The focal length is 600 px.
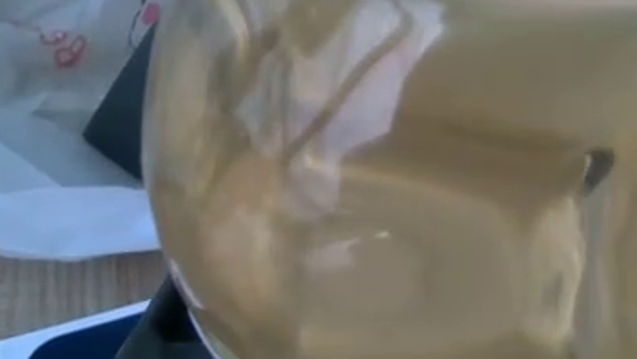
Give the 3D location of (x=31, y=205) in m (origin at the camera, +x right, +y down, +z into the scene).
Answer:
(-0.079, 0.007, 0.173)

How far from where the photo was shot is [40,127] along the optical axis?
25.7cm

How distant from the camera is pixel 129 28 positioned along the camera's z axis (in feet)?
0.981

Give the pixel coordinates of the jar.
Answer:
(527, 173)

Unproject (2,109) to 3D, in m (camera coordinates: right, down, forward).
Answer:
(-0.128, -0.029, 0.254)

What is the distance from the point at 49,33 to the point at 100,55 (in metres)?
0.022

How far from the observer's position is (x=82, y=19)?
28.5cm

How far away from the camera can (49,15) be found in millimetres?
280

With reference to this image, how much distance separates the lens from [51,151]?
9.77 inches

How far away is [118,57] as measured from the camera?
29.6 cm

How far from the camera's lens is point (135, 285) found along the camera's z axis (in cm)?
24.9

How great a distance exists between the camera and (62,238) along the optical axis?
18.0 cm

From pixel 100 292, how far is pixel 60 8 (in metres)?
0.134
